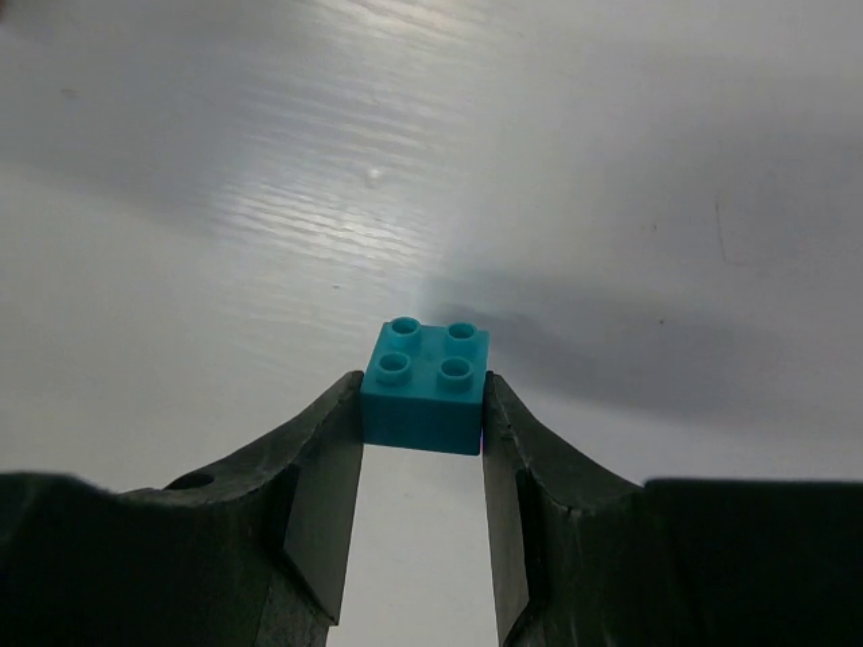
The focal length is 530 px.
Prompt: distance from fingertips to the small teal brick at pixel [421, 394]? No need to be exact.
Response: 2 cm.

